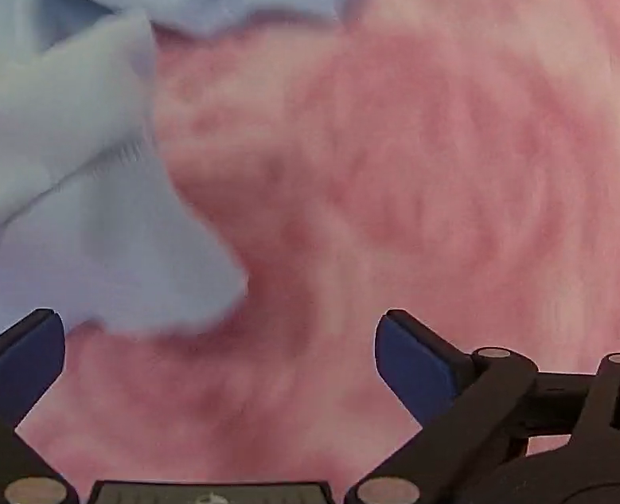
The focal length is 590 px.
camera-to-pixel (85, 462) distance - 197 mm
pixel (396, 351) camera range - 124 mm
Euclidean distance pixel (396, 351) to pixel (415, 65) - 122 mm
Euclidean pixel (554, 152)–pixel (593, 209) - 23 mm
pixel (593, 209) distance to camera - 169 mm
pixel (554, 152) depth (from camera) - 179 mm
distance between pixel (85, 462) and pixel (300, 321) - 95 mm
